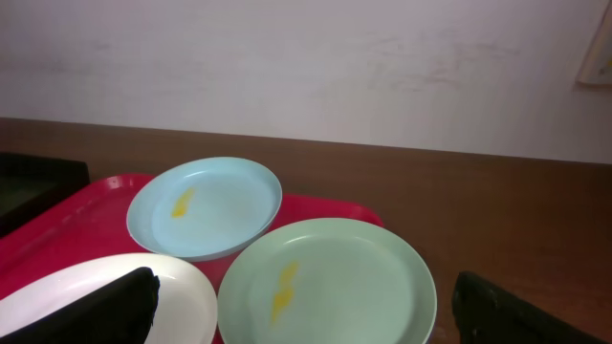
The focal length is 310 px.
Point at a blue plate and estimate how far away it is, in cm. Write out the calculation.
Pixel: (203, 210)
Edge pixels: (128, 229), (281, 190)
Span in pixels = √((281 − 128)² + (229 − 190)²) = 158 px
True span ≈ 18.4 cm
Depth = focal length × true span / span in pixels = 310 × 18.4 / 158 = 36.1 cm
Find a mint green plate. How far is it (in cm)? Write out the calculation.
Pixel: (328, 283)
Edge pixels: (223, 281), (432, 281)
Span in pixels = 432 − 223 = 209 px
True span ≈ 18.5 cm
Depth = focal length × true span / span in pixels = 310 × 18.5 / 209 = 27.4 cm
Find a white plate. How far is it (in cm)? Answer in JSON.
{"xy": [185, 313], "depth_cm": 27.3}
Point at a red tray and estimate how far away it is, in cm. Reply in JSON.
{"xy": [77, 233], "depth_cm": 37.4}
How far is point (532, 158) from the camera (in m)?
0.58
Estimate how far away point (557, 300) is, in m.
0.30
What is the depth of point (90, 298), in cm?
7.1
